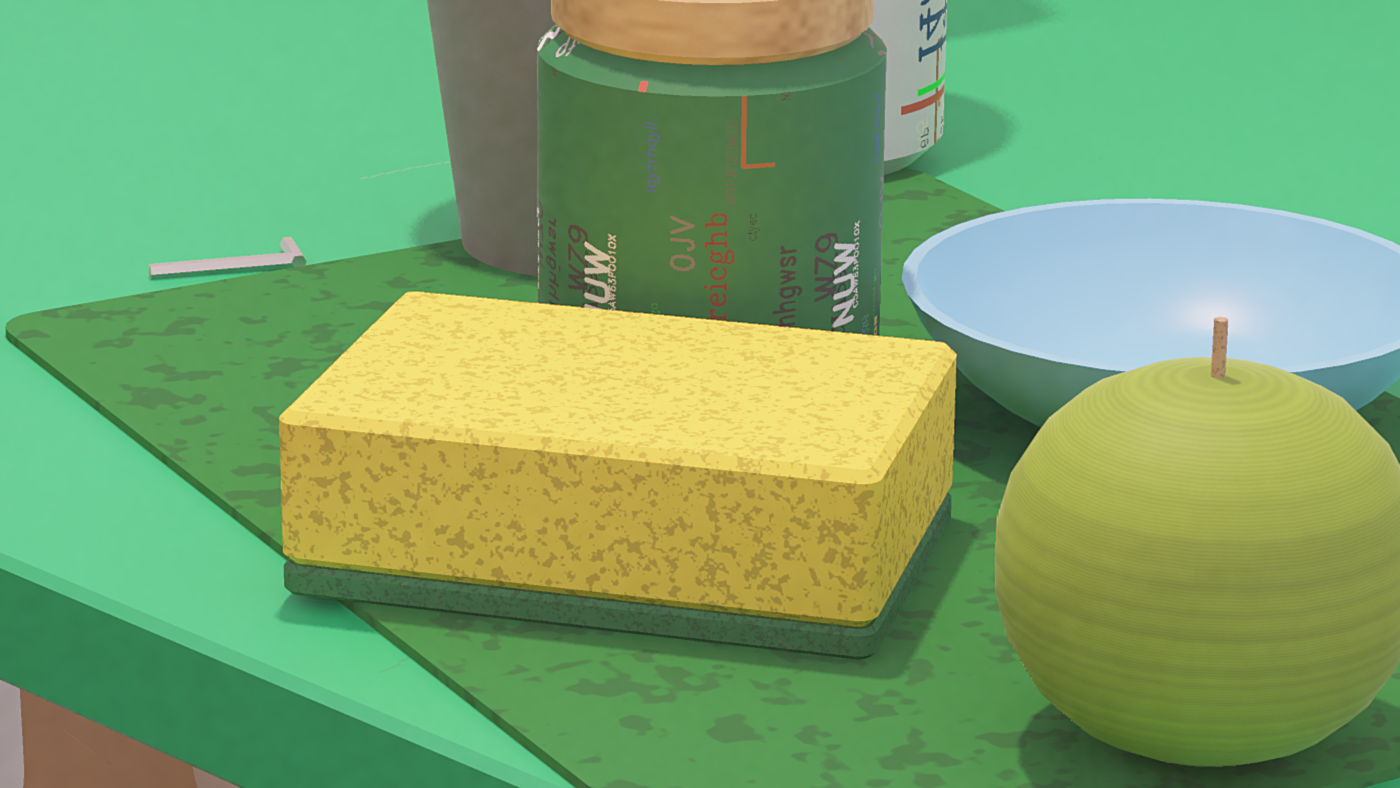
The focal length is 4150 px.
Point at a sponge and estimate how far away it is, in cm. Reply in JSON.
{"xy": [622, 473], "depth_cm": 75.0}
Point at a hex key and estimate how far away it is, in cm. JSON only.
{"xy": [231, 264], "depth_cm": 95.8}
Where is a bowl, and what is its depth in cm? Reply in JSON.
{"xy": [1156, 296], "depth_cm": 90.6}
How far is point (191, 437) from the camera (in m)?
0.85
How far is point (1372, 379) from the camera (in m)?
0.83
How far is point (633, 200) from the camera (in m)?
0.82
